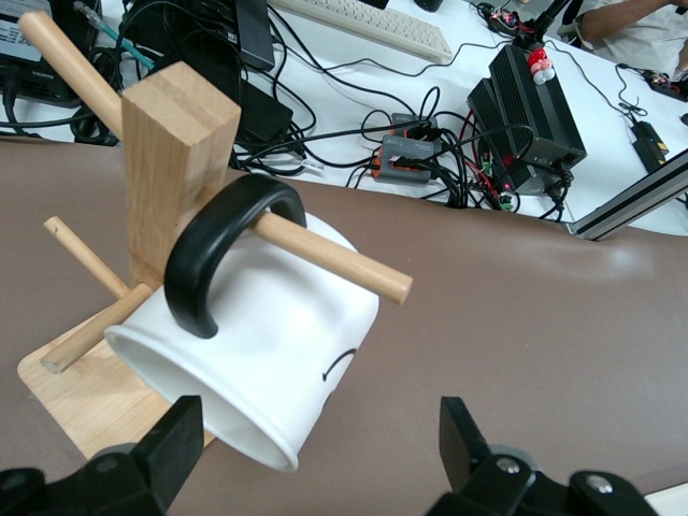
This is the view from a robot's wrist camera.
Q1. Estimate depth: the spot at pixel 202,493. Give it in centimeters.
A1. 36.8 centimeters or so.

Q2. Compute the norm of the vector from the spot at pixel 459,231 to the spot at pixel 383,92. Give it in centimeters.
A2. Roughly 30.6 centimeters in a straight line.

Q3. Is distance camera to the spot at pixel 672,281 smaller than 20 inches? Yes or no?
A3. no

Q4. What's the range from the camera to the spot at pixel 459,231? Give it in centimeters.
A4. Maybe 66.1 centimeters.

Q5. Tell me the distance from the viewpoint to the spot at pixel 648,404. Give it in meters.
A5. The camera is 0.648 meters from the spot at pixel 648,404.

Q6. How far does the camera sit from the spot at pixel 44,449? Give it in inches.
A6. 13.4 inches, roughly.

